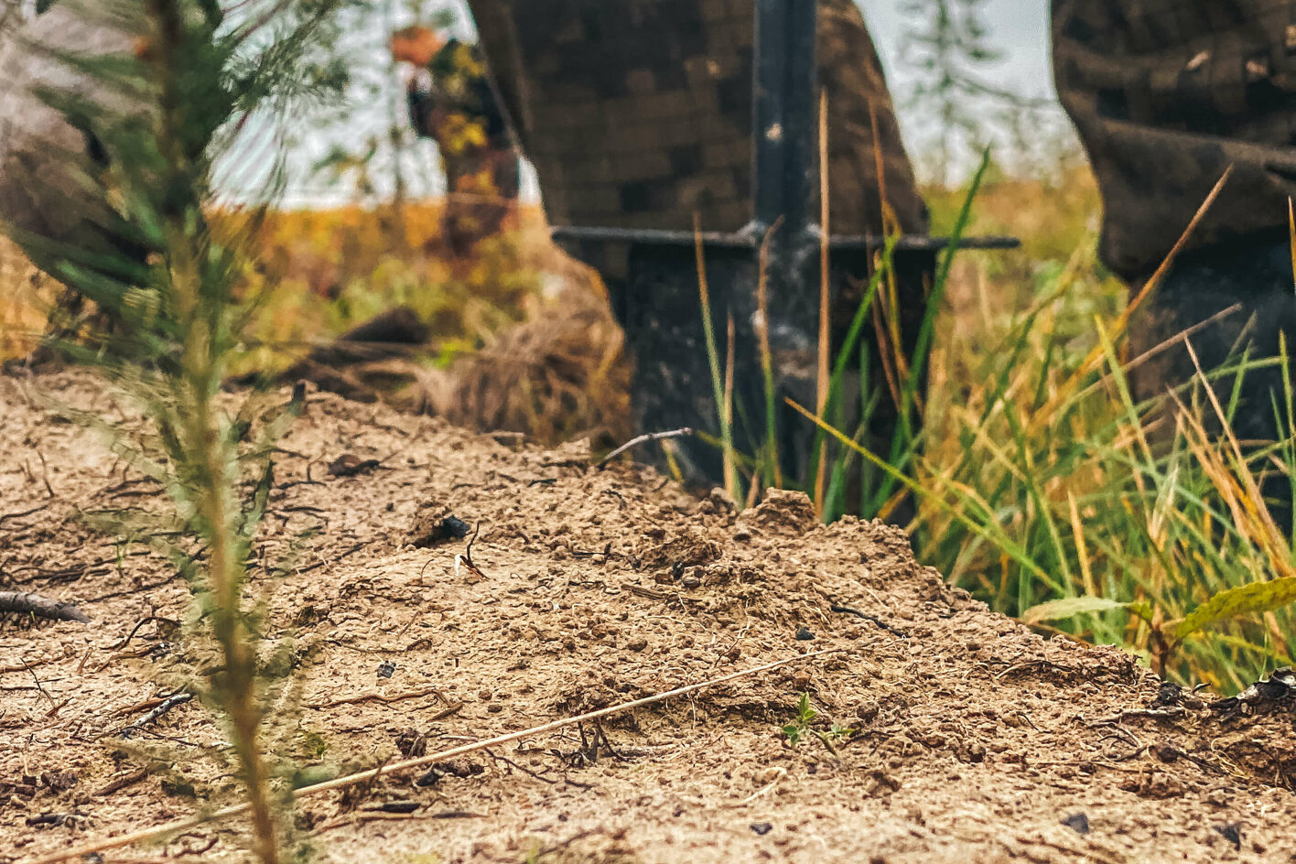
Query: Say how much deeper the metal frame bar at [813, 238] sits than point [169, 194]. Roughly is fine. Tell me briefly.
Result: The metal frame bar at [813, 238] is 42 cm farther back.
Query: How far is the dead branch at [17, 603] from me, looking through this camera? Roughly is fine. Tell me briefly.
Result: About 67 cm.
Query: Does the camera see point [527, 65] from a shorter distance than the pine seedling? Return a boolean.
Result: False
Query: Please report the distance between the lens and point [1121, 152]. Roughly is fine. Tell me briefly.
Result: The camera is 90 cm from point [1121, 152].
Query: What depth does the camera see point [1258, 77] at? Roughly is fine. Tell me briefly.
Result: Roughly 85 cm.
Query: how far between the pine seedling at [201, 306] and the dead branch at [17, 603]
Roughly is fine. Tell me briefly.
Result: I get 28 cm.
